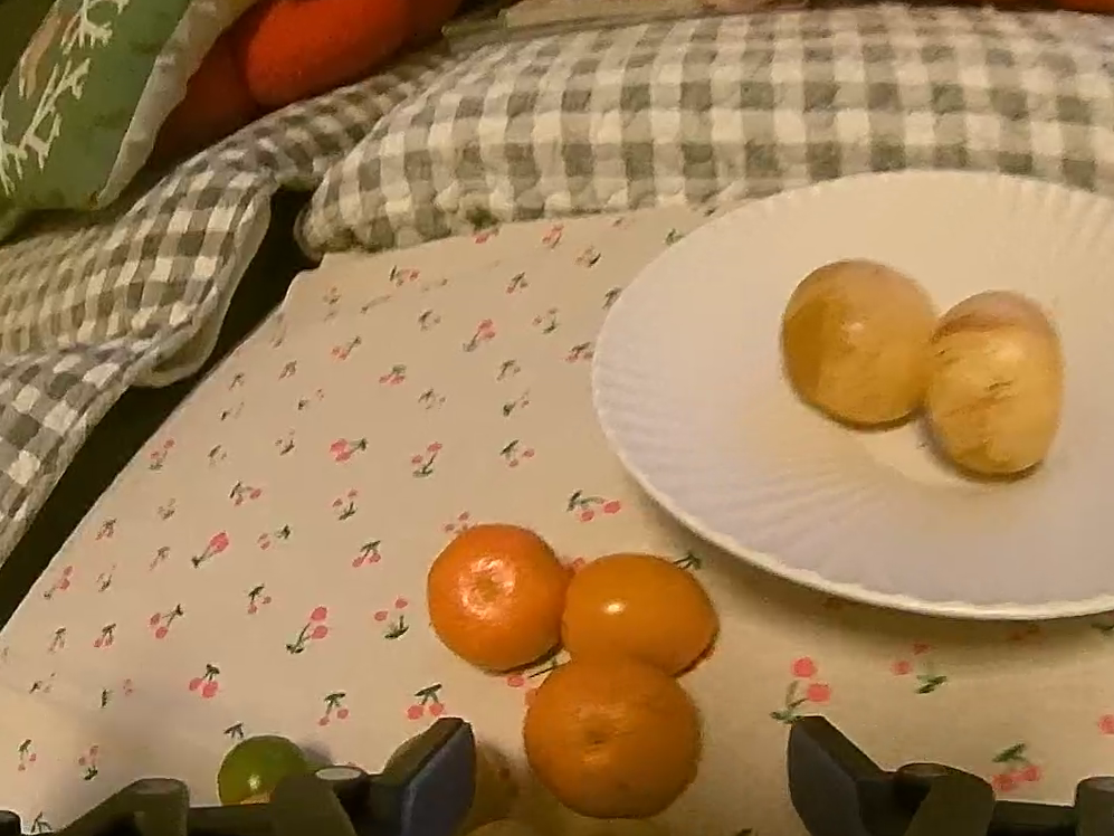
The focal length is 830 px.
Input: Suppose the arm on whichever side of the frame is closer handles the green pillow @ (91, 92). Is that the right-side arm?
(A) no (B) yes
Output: (A) no
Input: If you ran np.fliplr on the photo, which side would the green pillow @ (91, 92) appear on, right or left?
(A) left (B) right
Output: (B) right
